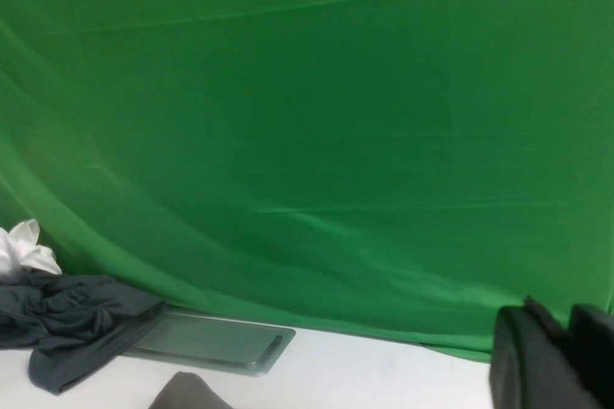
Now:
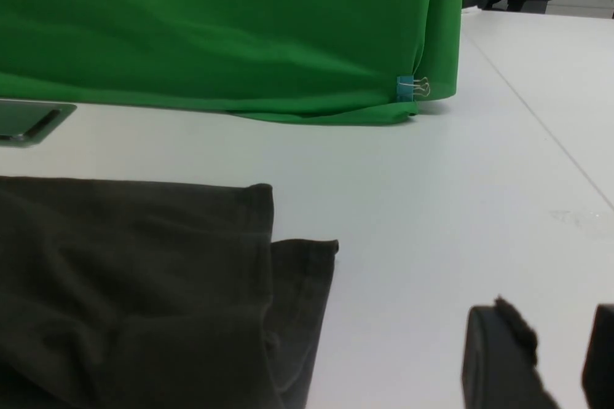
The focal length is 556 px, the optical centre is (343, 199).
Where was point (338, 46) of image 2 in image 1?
[528, 292]
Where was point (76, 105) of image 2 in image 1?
[295, 330]
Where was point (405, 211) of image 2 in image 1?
out of view
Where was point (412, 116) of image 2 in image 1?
hidden
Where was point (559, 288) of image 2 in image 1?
out of view
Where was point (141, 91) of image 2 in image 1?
[347, 320]
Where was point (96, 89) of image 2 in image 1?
[311, 316]
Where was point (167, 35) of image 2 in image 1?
[374, 277]
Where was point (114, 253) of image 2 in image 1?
out of view
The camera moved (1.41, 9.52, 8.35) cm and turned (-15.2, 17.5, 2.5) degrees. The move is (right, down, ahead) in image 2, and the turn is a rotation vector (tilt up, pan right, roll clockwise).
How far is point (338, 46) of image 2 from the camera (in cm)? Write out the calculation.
In image 1: (528, 292)
Lens distortion: small
Without the rotation = (528, 292) rotated by (15.2, -17.5, -2.5) degrees = (351, 137)
Parallax in y = 137 - 46 = 91 px
Pixels from centre = 137 - 199 = -62 px
Depth = (focal length · move down - pixels from centre · move ahead) / parallax = (556 · 9.52 - (-62) · 8.35) / 91 = (5293.12 - (-517.7)) / 91 = 5810.82 / 91 = 63.9 cm
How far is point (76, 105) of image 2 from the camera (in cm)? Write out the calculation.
In image 1: (295, 330)
Lens distortion: small
Without the rotation = (295, 330) rotated by (15.2, -17.5, -2.5) degrees = (120, 189)
Parallax in y = 189 - 105 = 84 px
Pixels from centre = 189 - 199 = -10 px
Depth = (focal length · move down - pixels from centre · move ahead) / parallax = (556 · 9.52 - (-10) · 8.35) / 84 = (5293.12 - (-83.5)) / 84 = 5376.62 / 84 = 64.0 cm
